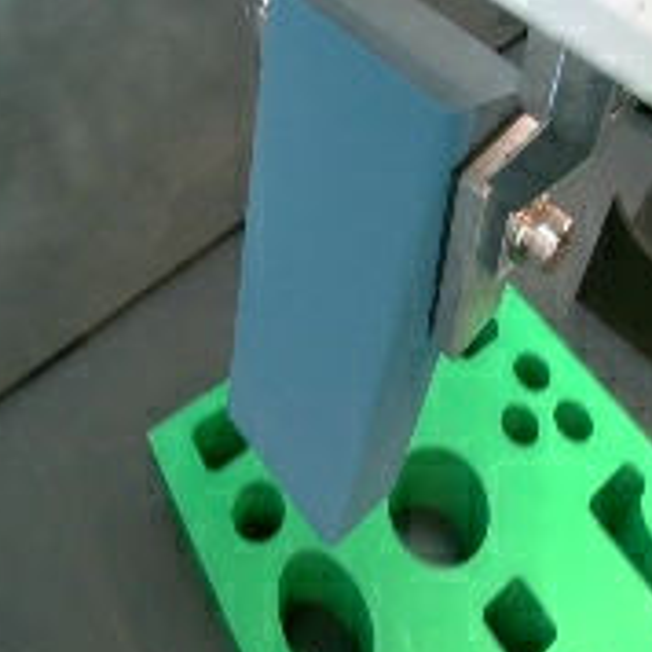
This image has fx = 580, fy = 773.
(1) What depth does the camera see the point at column 250, row 382 at?
A. 614mm B. 318mm C. 165mm
Solution: C
(2) What depth does the camera see the point at column 137, row 346 at?
A. 592mm B. 402mm C. 873mm
Solution: B
(3) What depth does the camera see the point at column 573, row 448 at?
A. 183mm B. 309mm
Solution: B
(4) What depth does the camera see the point at column 155, row 529 at?
A. 158mm B. 1482mm C. 333mm D. 702mm
Solution: C
(5) What depth does the camera see the point at column 261, row 430 at?
A. 353mm B. 167mm
Solution: B
(6) What depth does the camera see the point at column 203, row 71 at?
A. 1585mm B. 1037mm C. 443mm D. 678mm
Solution: C
(7) How far into the scene is the point at column 159, row 445, counting from the camera?
A. 179mm B. 62mm C. 304mm D. 105mm
Solution: C
